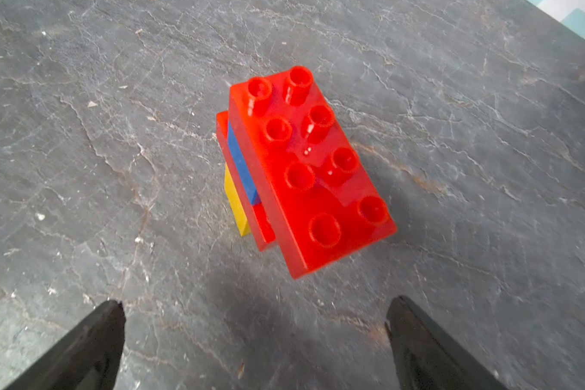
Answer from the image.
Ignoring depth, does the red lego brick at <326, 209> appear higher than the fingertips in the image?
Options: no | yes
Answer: yes
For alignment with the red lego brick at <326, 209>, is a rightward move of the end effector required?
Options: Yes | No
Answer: Yes
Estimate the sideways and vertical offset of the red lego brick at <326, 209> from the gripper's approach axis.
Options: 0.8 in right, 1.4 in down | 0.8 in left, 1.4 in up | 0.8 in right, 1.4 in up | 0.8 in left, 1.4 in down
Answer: 0.8 in right, 1.4 in up
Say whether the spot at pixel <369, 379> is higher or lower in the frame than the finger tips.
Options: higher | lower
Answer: lower
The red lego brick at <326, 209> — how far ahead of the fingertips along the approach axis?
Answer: 0.4 in.
